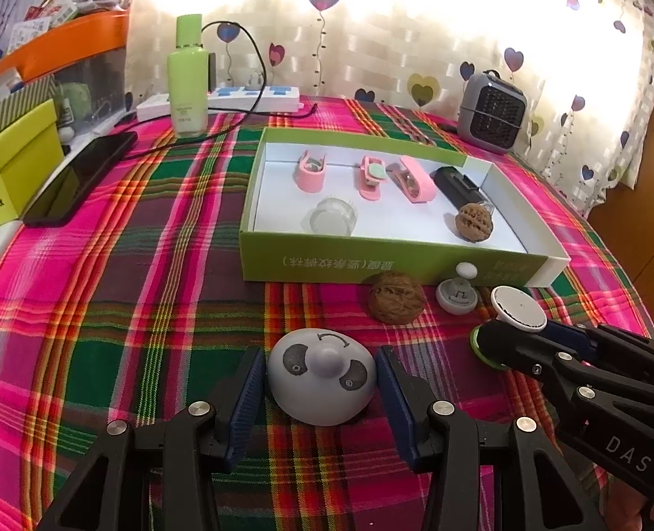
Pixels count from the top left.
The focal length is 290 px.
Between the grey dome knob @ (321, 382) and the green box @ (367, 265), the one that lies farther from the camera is the green box.
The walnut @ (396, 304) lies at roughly 13.8 cm from the camera.
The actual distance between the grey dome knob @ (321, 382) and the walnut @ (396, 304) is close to 5.7 cm.
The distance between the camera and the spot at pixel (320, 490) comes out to 9.0 cm.
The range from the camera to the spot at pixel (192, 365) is 11.9 cm.
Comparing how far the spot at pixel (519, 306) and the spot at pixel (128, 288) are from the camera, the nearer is the spot at pixel (519, 306).
